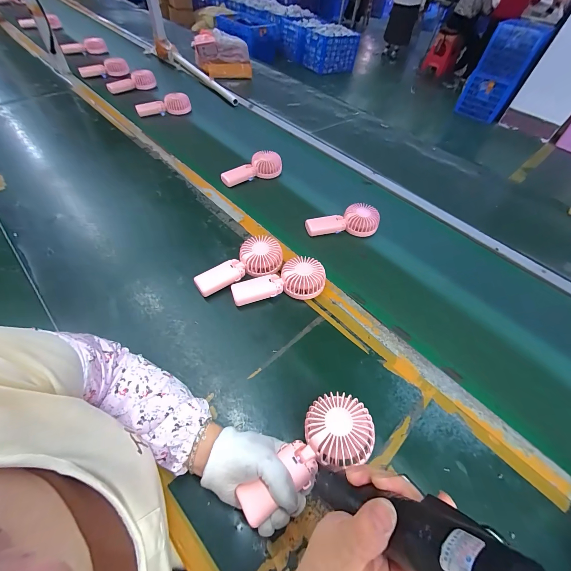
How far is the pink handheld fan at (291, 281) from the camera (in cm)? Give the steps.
Opposite edges: (230, 286), (326, 277)
Real span ≈ 19.0 cm
Apparent span = √((326 − 230)² + (286 − 277)²) = 96 px
Focal length ≈ 270 px
Depth = focal length × real span ÷ apparent span = 270 × 19.0 ÷ 96 = 53.4 cm
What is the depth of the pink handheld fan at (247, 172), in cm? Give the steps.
Opposite edges: (220, 175), (282, 162)
Real span ≈ 18.2 cm
Apparent span = √((282 − 220)² + (175 − 162)²) = 63 px
Depth = focal length × real span ÷ apparent span = 270 × 18.2 ÷ 63 = 78.0 cm
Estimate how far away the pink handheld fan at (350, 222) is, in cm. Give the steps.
Opposite edges: (305, 221), (379, 221)
Real span ≈ 18.5 cm
Apparent span = 379 − 305 = 74 px
Depth = focal length × real span ÷ apparent span = 270 × 18.5 ÷ 74 = 67.5 cm
